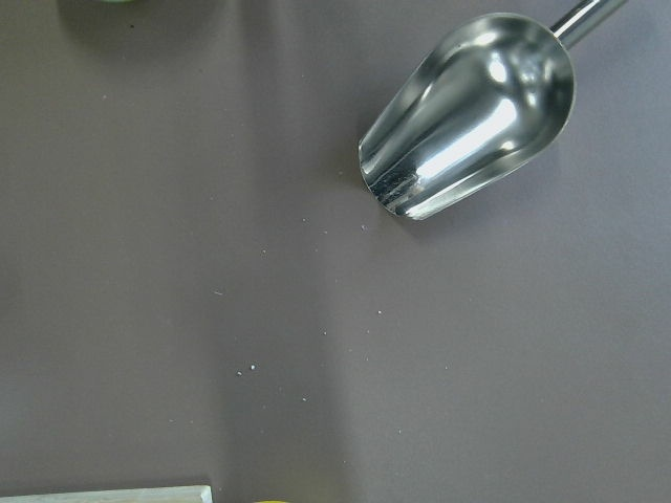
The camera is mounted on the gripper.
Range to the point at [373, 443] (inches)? 13.8 inches
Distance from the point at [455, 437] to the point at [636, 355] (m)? 0.138 metres
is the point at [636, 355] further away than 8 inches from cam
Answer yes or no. yes
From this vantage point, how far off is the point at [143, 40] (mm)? 369 millimetres
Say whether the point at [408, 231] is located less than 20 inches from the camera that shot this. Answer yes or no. yes
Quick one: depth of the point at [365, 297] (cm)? 35.2 centimetres
